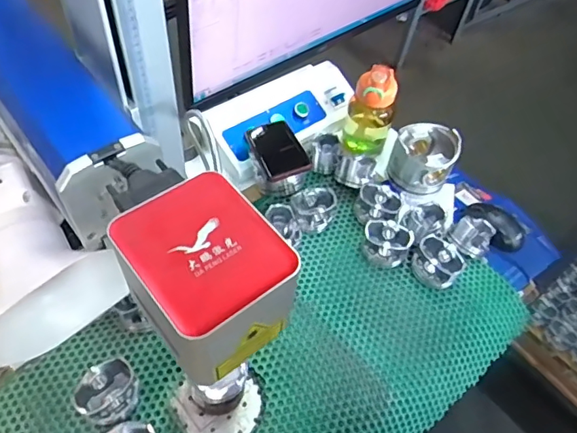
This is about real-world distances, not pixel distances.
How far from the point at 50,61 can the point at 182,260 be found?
35.6cm

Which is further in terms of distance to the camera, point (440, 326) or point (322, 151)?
point (322, 151)

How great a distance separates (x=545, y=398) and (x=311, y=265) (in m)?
1.035

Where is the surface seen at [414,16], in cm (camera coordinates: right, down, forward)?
(58.3, -92.7, 228.7)

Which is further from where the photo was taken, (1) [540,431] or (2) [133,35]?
(1) [540,431]

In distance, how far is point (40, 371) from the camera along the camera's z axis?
662 mm

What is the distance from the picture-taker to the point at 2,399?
0.638 m

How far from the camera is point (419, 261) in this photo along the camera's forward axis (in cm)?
79.2

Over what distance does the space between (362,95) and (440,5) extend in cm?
161.0

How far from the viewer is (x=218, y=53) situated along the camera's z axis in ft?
2.067

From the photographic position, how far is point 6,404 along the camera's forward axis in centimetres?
63.3

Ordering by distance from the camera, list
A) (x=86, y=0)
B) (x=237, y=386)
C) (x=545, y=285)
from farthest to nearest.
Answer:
(x=545, y=285), (x=237, y=386), (x=86, y=0)

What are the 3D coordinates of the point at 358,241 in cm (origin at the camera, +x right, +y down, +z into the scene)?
(11.8, 4.3, 83.3)

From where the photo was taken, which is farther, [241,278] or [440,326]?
[440,326]

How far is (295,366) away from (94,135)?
415mm

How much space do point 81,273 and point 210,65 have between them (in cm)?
30.3

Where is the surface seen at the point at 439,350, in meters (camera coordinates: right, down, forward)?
(0.225, 0.200, 0.737)

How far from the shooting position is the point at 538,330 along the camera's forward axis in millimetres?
1330

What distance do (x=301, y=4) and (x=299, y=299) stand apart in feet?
1.410

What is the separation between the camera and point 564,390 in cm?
135.8

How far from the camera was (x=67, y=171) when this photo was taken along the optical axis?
41.8 centimetres

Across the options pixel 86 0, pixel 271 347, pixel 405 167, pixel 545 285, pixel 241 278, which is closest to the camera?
pixel 241 278

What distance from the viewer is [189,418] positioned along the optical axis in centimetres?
64.4
